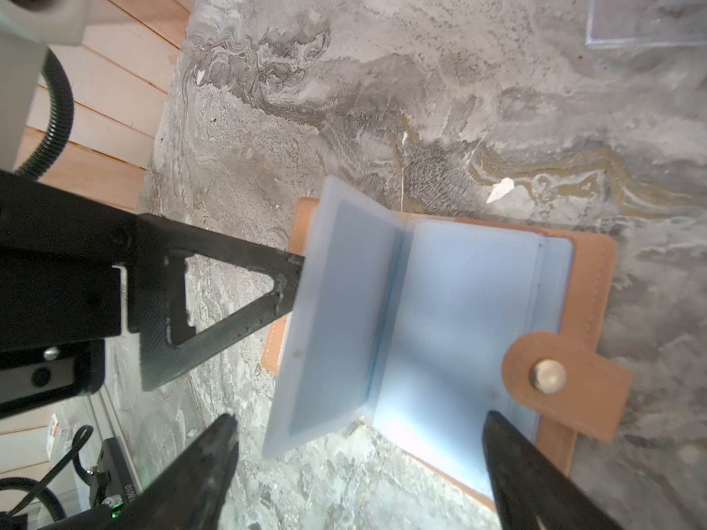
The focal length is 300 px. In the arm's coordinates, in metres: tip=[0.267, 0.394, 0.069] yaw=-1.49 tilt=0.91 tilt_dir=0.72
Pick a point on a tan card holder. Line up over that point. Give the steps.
Tan card holder: pixel (583, 409)
Spot straight below the gripper: (421, 406)
Offset right in the image ≈ 0.057 m
Offset up in the image ≈ 0.009 m
Image right, in the arm's axes = (cos(yaw), sin(yaw)) = (cos(-1.49), sin(-1.49)) = (0.081, -0.997)
Image up, in the arm's axes = (-sin(yaw), cos(yaw)) = (0.997, 0.081)
Move = offset right · image right + offset up · image up = 0.057 · (0.081, -0.997) + 0.009 · (0.997, 0.081) = (0.014, -0.056) m
Goal = tip + move = (0.267, 0.394) + (0.014, -0.056) = (0.281, 0.338) m
Distance to move = √(0.014² + (-0.056)²) = 0.058 m
Lined up before the move (within 0.02 m)? 0.058 ≥ 0.02, so no
